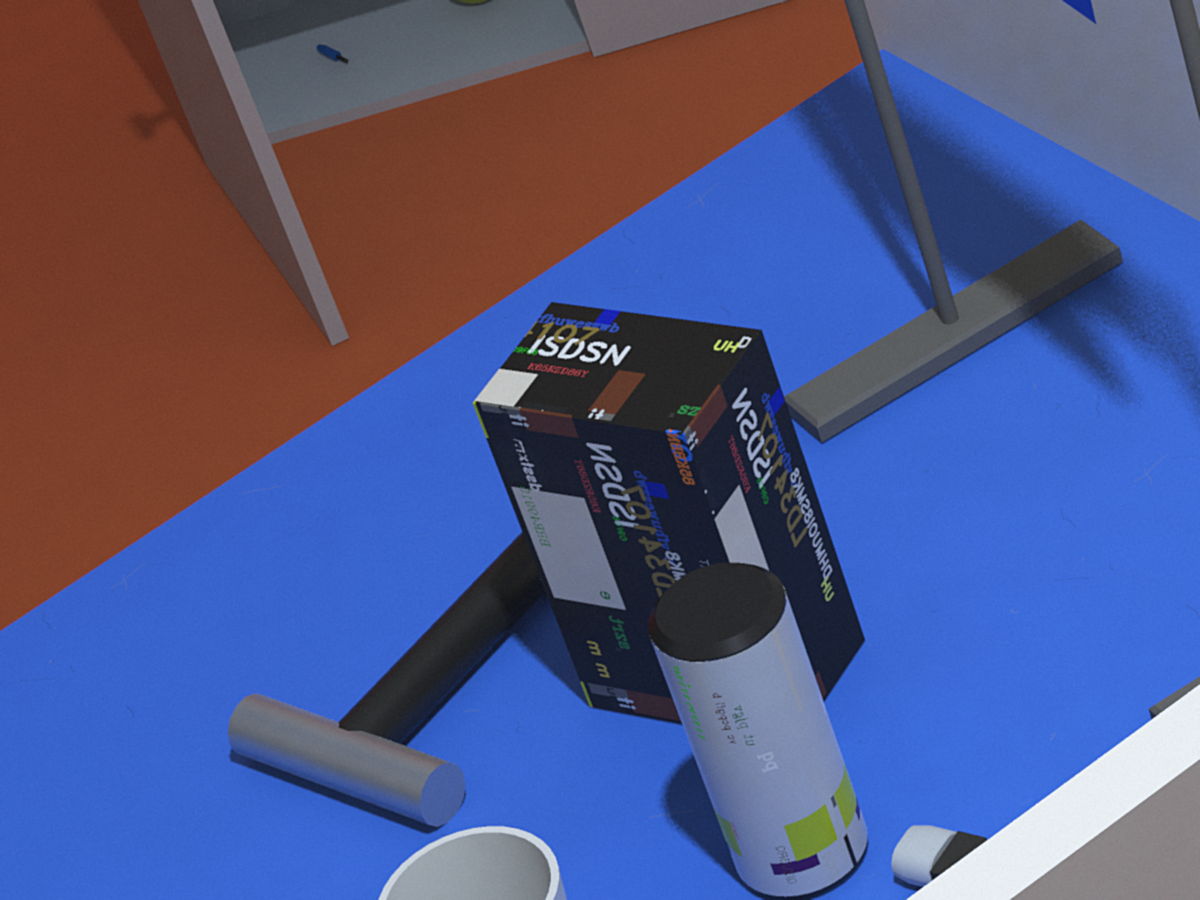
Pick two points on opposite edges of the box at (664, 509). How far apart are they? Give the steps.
True size ≈ 11.7 cm
Endpoints: (531, 554), (805, 462)
Apparent size = √((805 − 531)² + (554 − 462)²) = 289 px
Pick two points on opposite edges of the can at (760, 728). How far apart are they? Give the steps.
True size ≈ 5.2 cm
Endpoints: (693, 753), (824, 706)
Apparent size = √((824 − 693)² + (753 − 706)²) = 139 px
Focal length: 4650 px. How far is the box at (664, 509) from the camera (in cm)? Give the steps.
Depth = focal length × true size ÷ apparent size = 4650 × 11.7 ÷ 289 = 188.3 cm
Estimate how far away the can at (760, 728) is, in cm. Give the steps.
Depth = focal length × true size ÷ apparent size = 4650 × 5.2 ÷ 139 = 174.0 cm
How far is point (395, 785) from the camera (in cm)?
187.4
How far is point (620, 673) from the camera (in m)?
1.88
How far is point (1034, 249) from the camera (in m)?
2.04
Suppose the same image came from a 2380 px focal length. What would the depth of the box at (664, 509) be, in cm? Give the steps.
Depth = focal length × true size ÷ apparent size = 2380 × 11.7 ÷ 289 = 96.4 cm
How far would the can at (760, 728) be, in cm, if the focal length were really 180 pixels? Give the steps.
Depth = focal length × true size ÷ apparent size = 180 × 5.2 ÷ 139 = 6.7 cm
